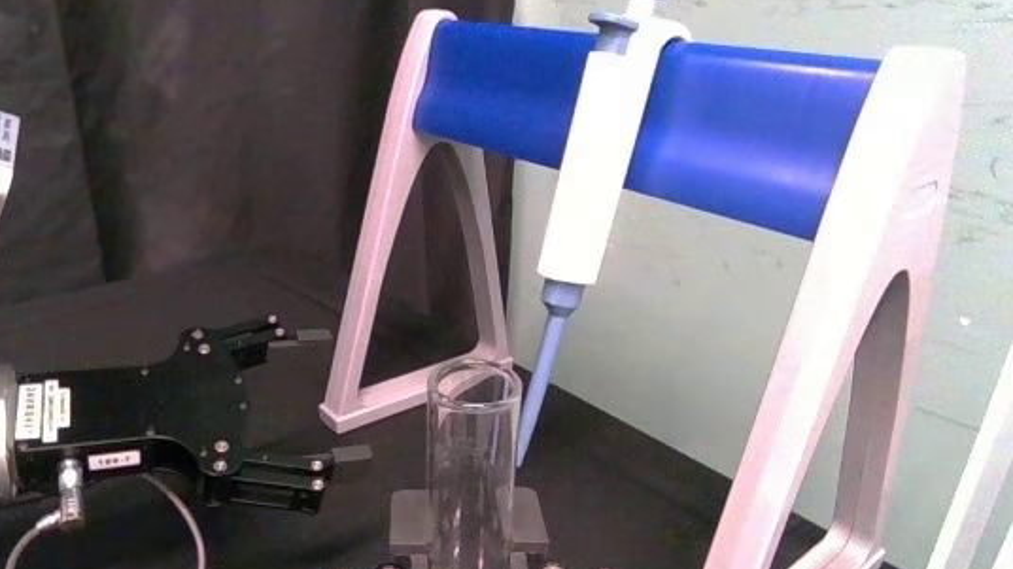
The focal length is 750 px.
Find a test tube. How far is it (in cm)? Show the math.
Pixel: (473, 394)
Edge pixels: (431, 511), (511, 511)
Span in the image = 511 - 431 = 80 px
Actual span ≈ 1.5 cm
Depth = focal length × actual span / span in the image = 750 × 1.5 / 80 = 14.1 cm
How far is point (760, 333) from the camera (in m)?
0.749
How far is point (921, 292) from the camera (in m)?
0.300
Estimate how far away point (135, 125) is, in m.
0.708
